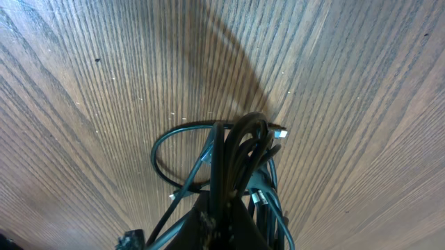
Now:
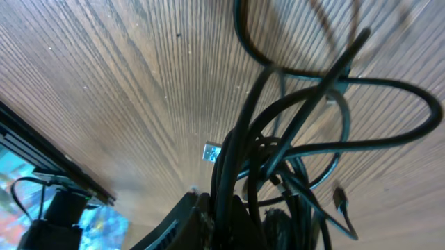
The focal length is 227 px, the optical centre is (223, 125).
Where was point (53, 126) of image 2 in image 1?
out of view
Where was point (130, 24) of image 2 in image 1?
[41, 50]
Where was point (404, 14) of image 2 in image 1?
[310, 27]
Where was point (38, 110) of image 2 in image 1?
out of view
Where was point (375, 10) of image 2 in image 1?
[284, 25]
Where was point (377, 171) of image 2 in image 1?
[333, 191]
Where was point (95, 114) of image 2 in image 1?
[14, 160]
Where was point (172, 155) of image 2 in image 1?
[117, 201]
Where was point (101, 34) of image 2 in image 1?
[7, 62]
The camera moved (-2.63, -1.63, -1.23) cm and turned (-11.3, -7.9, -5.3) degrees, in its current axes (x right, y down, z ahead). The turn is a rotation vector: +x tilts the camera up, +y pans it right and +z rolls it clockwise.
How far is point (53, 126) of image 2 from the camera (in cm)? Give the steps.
In image 1: out of view, so can't triangulate
Depth by eye ≈ 30.3 cm
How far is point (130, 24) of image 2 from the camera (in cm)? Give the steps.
In image 1: (41, 50)
Lens distortion: small
Without the rotation = (41, 50) rotated by (11.3, 7.9, 5.3) degrees = (83, -9)
Parallax in x = 83 - 130 = -47 px
Pixels from centre = 83 - 223 = -140 px
Depth = (focal length × move right - pixels from centre × move ahead) / parallax = (227 × (-2.63) - (-140) × (-1.23)) / (-47) = (-597.01 - 172.2) / (-47) = -769.21 / (-47) = 16.4 cm
